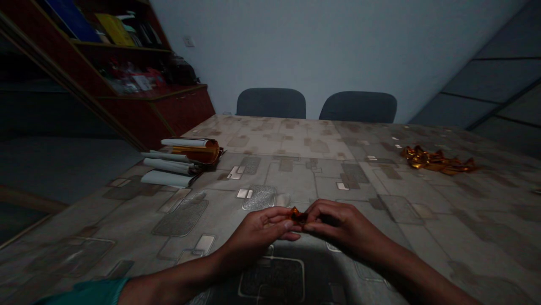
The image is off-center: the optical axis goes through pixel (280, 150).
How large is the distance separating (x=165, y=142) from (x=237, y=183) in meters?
0.262

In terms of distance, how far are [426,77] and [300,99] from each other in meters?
1.763

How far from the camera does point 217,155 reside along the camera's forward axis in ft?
1.286

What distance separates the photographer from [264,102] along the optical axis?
0.726m

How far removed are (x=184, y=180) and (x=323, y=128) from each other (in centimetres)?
58.1

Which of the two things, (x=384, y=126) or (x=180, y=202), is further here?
(x=384, y=126)

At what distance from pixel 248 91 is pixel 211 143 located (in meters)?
0.507

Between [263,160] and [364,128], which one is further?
[364,128]

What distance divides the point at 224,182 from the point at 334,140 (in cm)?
44.1

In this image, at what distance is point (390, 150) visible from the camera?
0.486 metres

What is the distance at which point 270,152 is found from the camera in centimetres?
44.7

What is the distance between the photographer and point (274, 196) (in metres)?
0.304

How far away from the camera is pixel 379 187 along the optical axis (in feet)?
1.106

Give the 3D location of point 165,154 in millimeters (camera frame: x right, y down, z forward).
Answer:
(-265, 12, 306)

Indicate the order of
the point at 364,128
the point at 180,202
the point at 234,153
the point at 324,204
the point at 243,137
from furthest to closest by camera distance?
1. the point at 364,128
2. the point at 243,137
3. the point at 234,153
4. the point at 180,202
5. the point at 324,204

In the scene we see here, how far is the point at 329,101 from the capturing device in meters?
0.743

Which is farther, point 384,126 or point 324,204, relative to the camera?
point 384,126

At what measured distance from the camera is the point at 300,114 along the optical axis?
2.502 ft

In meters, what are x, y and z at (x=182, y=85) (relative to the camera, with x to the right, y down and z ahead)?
(-1.085, -0.948, 1.468)

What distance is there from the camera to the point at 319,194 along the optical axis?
31.2 cm

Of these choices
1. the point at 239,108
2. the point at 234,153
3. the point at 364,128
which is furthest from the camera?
the point at 239,108

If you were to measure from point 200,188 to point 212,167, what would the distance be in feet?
0.242

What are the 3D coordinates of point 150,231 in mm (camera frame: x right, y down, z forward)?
(-230, 190, 234)
